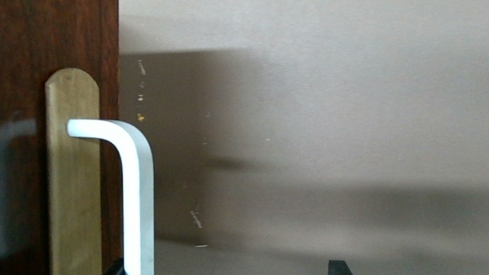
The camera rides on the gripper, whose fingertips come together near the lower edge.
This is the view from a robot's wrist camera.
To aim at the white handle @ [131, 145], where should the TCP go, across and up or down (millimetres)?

Left: 39 millimeters, then up: 64 millimeters.

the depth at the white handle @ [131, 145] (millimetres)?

132 millimeters.

